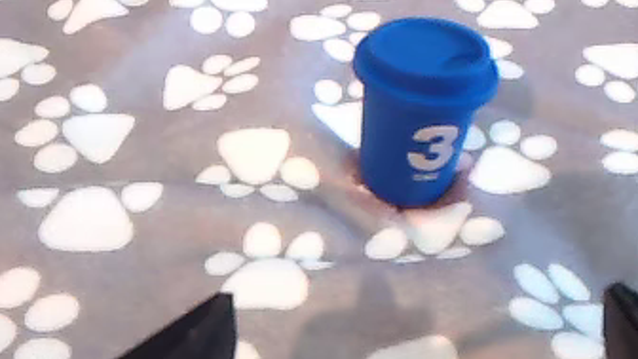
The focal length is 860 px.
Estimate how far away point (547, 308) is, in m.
0.19
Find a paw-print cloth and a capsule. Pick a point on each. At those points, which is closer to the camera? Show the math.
Paw-print cloth: at (56, 120), depth ≈ 24.9 cm
Capsule: at (424, 116), depth ≈ 20.2 cm
Comparison: 20.2 < 24.9
Answer: capsule
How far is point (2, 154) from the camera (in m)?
0.24
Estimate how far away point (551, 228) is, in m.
0.22
